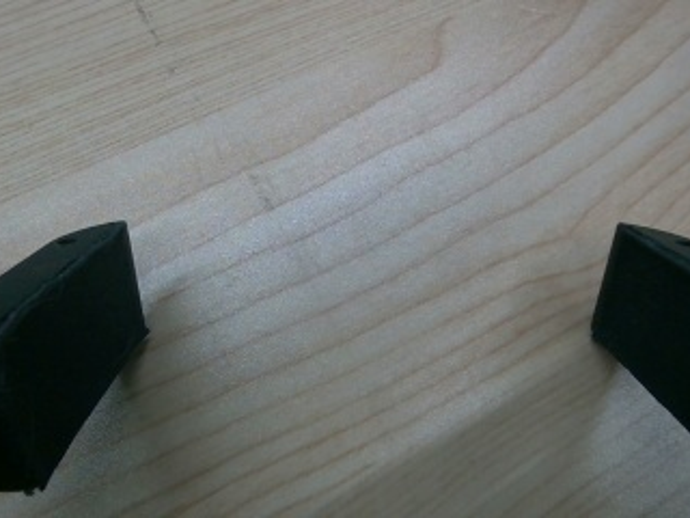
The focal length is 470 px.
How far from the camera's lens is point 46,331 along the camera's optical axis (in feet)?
0.208

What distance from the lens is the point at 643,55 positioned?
0.138 metres

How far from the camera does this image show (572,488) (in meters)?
0.100

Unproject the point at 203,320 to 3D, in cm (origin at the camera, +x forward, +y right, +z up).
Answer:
(10.6, -3.2, -1.4)

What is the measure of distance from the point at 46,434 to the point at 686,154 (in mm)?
157

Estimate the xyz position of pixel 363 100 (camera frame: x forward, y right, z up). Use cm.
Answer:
(12.7, 0.5, 4.3)

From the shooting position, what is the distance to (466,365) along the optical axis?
0.105m

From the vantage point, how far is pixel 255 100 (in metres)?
0.126

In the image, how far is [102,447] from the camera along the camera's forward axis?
96 millimetres

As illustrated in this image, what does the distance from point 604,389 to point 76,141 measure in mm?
141

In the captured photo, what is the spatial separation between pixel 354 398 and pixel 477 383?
28 mm

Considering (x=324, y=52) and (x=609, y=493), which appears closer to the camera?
(x=609, y=493)

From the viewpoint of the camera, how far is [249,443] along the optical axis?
9.8cm

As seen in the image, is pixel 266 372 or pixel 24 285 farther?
pixel 266 372

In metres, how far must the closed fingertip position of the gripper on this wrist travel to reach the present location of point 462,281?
0.027

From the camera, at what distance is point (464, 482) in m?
0.098

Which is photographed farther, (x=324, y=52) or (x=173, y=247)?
(x=324, y=52)

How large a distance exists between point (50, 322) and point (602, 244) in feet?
0.392

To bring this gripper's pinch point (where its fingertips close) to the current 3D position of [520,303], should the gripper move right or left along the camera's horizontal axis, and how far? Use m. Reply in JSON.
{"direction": "right", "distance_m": 0.038}

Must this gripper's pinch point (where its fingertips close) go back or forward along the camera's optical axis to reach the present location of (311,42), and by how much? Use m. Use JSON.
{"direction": "forward", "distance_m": 0.025}

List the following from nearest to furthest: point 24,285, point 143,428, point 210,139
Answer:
point 24,285
point 143,428
point 210,139

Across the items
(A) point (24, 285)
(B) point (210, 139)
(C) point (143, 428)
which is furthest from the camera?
(B) point (210, 139)

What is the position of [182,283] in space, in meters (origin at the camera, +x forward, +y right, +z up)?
(0.108, -0.038, -0.006)

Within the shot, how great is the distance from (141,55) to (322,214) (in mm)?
70

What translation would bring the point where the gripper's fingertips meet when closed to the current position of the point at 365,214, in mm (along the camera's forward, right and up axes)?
(8, 2, 6)

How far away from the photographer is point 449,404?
0.102m

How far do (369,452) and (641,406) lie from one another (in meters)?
0.063
